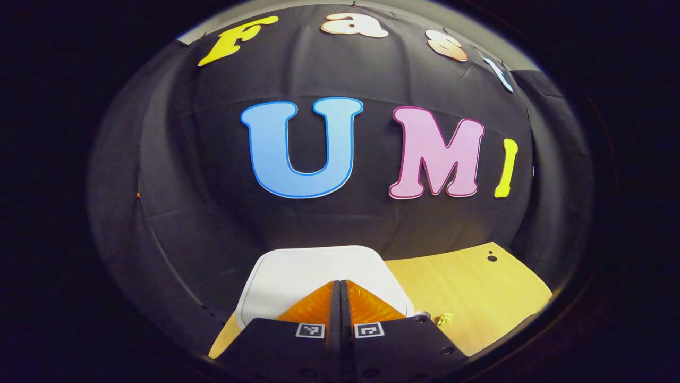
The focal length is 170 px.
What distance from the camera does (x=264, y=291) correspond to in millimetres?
176

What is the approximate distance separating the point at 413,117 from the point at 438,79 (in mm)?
214

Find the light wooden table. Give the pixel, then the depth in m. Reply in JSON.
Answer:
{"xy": [467, 287], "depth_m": 0.393}

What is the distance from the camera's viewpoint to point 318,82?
1.159ft

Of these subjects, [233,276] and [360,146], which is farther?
[233,276]

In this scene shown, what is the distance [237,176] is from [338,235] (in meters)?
0.386

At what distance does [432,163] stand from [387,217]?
0.239 meters

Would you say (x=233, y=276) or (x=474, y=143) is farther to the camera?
(x=233, y=276)

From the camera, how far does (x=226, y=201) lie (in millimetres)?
474

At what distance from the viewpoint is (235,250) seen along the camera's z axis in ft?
1.791

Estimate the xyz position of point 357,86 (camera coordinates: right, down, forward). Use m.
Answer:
(0.045, -0.324, 0.365)

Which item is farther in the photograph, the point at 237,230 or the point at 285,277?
the point at 237,230

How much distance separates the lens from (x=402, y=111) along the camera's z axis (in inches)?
15.29

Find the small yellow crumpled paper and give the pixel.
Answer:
(444,318)

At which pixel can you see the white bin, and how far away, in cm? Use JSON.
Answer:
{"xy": [313, 268], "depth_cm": 23.5}

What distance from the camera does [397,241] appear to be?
0.572m

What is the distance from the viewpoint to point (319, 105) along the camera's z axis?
1.233 ft

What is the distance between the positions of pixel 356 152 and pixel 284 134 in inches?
7.72

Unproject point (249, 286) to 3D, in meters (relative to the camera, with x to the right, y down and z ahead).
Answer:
(-0.127, 0.146, 0.179)

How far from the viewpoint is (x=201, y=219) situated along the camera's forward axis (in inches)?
18.66
